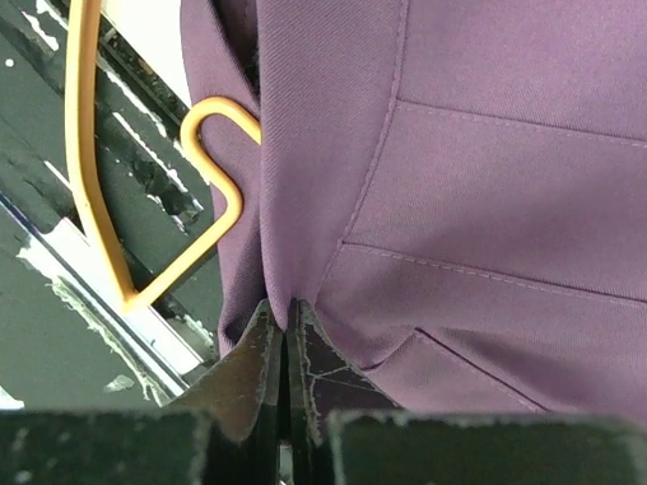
(1) Along the viewing direction, how far away is the point at (555, 247)? Round it.
Solution: approx. 16 cm
(2) Is the point at (1, 28) farther from the camera than the point at (557, 40)?
Solution: yes
(3) Which of the point at (210, 267) and the point at (517, 166) is at the front, depth-wise?
Solution: the point at (517, 166)
(4) Estimate depth: the point at (246, 18). Round it.
Solution: approx. 16 cm
(5) Need depth of the point at (56, 63) from the camera. Round it.
Solution: approx. 18 cm
